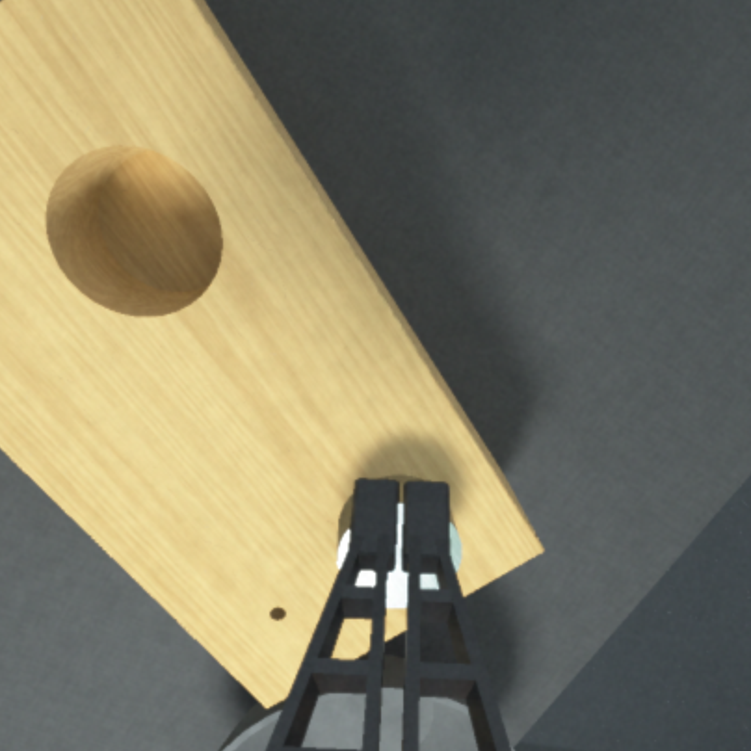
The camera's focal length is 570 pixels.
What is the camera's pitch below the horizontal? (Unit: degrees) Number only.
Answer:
70
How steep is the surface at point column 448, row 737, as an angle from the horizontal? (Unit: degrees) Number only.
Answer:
43
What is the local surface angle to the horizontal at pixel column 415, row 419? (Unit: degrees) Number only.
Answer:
0
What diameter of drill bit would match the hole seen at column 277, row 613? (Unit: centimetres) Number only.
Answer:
0.5
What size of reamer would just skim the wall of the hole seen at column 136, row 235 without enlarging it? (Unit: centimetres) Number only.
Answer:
4.1
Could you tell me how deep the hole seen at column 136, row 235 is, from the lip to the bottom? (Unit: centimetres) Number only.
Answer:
3.2
